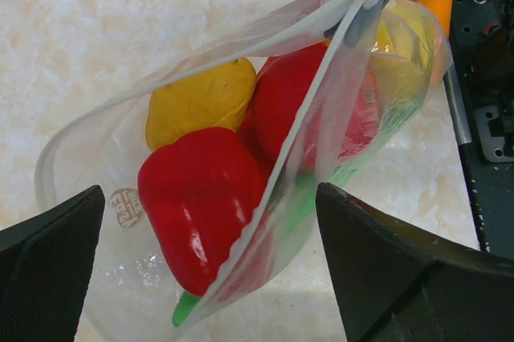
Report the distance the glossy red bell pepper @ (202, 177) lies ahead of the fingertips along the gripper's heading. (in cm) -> Something like 2.1 centimetres.
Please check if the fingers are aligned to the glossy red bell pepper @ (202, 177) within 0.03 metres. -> yes
